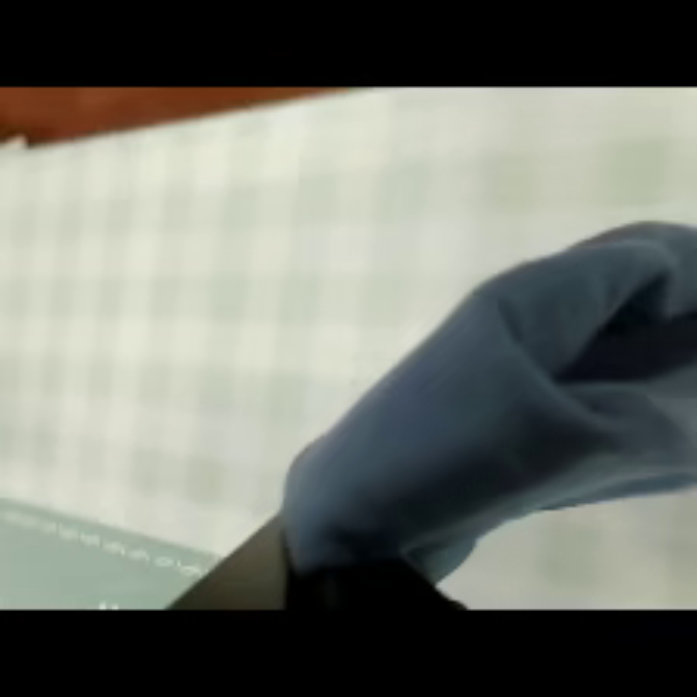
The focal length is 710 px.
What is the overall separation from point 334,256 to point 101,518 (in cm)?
35.6

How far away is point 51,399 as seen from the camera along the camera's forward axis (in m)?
0.752

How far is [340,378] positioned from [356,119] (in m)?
0.196

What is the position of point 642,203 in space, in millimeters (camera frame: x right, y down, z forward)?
(199, -108, 419)

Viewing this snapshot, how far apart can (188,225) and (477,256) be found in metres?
0.278

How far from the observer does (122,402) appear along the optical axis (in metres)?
0.687

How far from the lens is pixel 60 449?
2.438 ft

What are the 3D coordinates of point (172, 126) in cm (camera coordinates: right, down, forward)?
(-12.0, -24.1, 65.7)

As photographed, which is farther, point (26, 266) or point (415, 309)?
point (26, 266)

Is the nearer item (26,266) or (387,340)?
(387,340)

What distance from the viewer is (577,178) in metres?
0.442

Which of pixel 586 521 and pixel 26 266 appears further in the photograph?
pixel 26 266

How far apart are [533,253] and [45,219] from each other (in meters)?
0.532

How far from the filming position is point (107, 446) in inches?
27.52

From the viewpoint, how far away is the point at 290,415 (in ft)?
1.867

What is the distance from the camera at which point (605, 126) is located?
1.425ft

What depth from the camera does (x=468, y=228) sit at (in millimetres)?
483

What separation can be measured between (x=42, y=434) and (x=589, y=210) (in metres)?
0.580

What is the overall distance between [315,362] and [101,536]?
0.999 feet

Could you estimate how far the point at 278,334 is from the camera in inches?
22.80

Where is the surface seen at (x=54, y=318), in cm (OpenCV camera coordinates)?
(-26.1, -7.2, 75.0)
